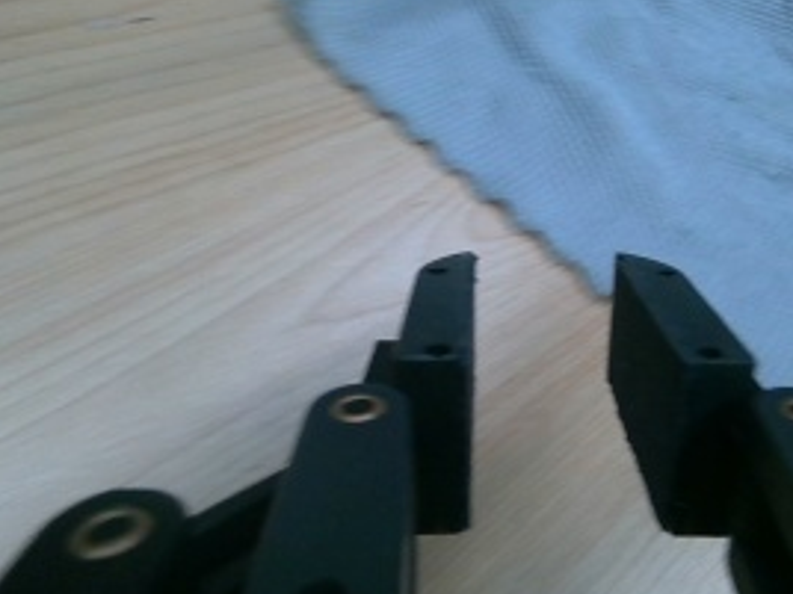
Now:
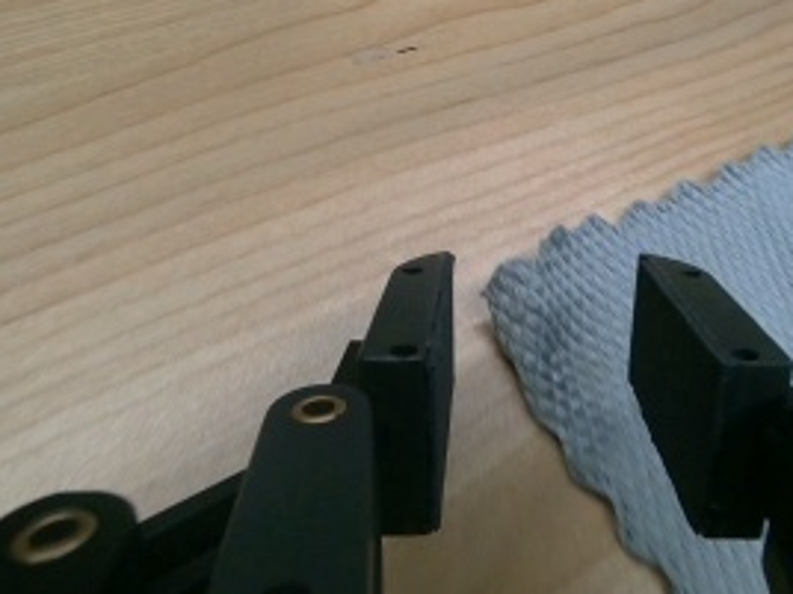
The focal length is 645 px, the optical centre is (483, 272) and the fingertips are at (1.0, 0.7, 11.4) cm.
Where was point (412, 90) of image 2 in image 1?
[141, 52]
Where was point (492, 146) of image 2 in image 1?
[209, 99]
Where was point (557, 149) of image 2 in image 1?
[273, 100]
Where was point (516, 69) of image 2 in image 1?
[244, 37]
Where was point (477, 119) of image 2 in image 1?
[199, 77]
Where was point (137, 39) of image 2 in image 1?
out of view
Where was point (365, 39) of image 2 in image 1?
[100, 10]
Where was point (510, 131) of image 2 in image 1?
[229, 87]
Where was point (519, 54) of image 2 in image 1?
[250, 25]
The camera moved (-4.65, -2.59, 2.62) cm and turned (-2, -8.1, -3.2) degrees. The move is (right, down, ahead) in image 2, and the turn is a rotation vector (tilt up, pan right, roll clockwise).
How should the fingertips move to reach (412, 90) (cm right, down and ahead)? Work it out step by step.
In image 1: (141, 52)
Lens distortion: small
Without the rotation = (141, 52) rotated by (2, 8.1, 3.2) degrees = (259, 25)
Disparity in x = 259 − 412 = -153 px
Pixels from centre = 259 − 483 = -224 px
Depth = (focal length × move right − pixels from centre × move ahead) / disparity = (645 × (-4.65) − (-224) × 2.62) / (-153) = (-2999.25 − (-586.88)) / (-153) = -2412.37 / (-153) = 15.8 cm
Right of the camera = (x − centre x) × depth / focal length = (412 − 483) × 15.8 / 645 = -1.7 cm
Down from the camera = (y − centre y) × depth / focal length = (90 − 272) × 15.8 / 645 = -4.5 cm
From the fingertips = (right, down, depth) − fingertips = (-1.7, -4.5, 15.8) − (1.0, 0.7, 11.4) = (-2.7, -5.2, 4.4) cm
Between the fingers? no
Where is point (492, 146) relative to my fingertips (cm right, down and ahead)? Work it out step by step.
In image 1: (209, 99)
Lens distortion: small
Without the rotation = (209, 99) rotated by (2, 8.1, 3.2) degrees = (319, 71)
Disparity in x = 319 − 492 = -173 px
Pixels from centre = 319 − 483 = -164 px
Depth = (focal length × move right − pixels from centre × move ahead) / disparity = (645 × (-4.65) − (-164) × 2.62) / (-173) = (-2999.25 − (-429.68)) / (-173) = -2569.57 / (-173) = 14.9 cm
Right of the camera = (x − centre x) × depth / focal length = (492 − 483) × 14.9 / 645 = 0.2 cm
Down from the camera = (y − centre y) × depth / focal length = (146 − 272) × 14.9 / 645 = -2.9 cm
From the fingertips = (right, down, depth) − fingertips = (0.2, -2.9, 14.9) − (1.0, 0.7, 11.4) = (-0.8, -3.6, 3.5) cm
Between the fingers? no
